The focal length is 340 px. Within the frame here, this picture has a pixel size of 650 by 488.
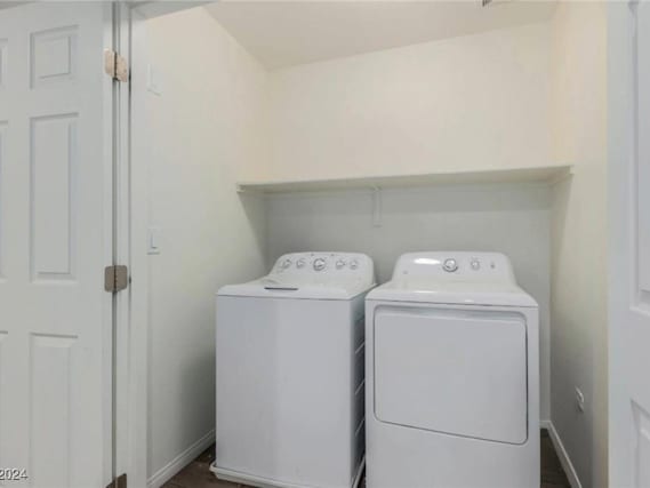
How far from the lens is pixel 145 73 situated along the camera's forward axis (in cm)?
135

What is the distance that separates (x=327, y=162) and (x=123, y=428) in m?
1.93

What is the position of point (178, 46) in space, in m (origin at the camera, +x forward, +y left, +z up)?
(1.75, 0.74, 1.00)

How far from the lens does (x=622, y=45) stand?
0.73 metres

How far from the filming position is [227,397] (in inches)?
65.5

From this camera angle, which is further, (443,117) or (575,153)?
(443,117)

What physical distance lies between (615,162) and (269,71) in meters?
2.46

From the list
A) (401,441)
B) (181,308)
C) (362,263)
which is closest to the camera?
(401,441)

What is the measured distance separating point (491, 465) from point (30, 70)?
2.29m

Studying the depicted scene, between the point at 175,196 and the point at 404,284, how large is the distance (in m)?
1.27

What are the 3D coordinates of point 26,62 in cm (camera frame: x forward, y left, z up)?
(125, 107, 65)

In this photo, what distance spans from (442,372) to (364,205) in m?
1.29

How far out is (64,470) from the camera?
1206mm

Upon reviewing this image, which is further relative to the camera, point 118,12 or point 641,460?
point 118,12

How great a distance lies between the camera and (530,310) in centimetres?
134

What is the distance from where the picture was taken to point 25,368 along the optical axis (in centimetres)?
124

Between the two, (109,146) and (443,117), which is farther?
(443,117)

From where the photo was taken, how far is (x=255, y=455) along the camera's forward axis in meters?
1.62

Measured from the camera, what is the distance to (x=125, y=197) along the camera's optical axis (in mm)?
1267

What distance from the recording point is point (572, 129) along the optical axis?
5.38ft

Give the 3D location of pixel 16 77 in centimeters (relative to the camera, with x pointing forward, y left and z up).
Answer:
(125, 112, 60)

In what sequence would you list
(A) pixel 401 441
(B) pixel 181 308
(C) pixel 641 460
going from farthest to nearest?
(B) pixel 181 308 > (A) pixel 401 441 > (C) pixel 641 460

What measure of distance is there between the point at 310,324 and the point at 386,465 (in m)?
0.69
